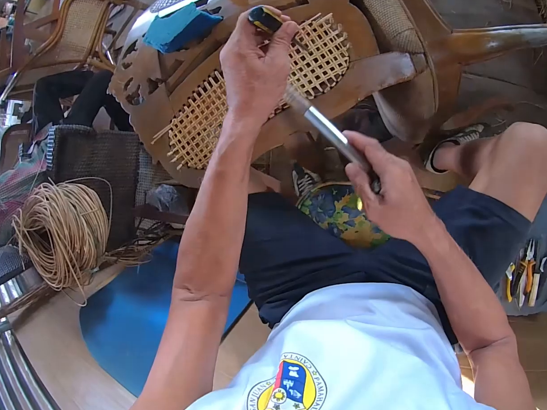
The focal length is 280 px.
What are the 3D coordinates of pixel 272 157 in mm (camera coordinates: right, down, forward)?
(-6, -170, 968)

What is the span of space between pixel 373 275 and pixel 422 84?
1.085 ft

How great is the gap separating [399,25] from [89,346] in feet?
3.45

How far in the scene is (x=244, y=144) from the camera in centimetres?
29.6

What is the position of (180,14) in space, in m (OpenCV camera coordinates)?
(-0.169, -0.345, 0.386)

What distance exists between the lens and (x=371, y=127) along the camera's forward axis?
2.678 feet

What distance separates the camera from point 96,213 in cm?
60.5

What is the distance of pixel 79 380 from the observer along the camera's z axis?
0.47 meters

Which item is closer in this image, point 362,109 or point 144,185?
point 362,109

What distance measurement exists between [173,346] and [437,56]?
0.54m

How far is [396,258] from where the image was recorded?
42.2 centimetres

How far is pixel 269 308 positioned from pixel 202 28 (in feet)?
1.70

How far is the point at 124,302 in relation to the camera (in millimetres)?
746

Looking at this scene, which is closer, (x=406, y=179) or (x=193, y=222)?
(x=406, y=179)

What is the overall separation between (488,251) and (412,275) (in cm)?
13.4

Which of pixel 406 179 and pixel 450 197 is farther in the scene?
pixel 450 197

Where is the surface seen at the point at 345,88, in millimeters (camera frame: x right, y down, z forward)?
(112, -188, 401)

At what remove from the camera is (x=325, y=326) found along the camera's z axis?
286 millimetres

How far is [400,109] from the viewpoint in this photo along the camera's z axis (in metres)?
0.46

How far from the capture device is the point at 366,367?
8.74 inches

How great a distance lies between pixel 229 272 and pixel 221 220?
0.07m

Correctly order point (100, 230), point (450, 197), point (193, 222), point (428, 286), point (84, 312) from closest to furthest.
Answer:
point (193, 222) < point (428, 286) < point (450, 197) < point (100, 230) < point (84, 312)

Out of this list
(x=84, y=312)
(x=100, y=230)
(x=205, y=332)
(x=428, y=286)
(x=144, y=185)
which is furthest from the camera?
(x=144, y=185)
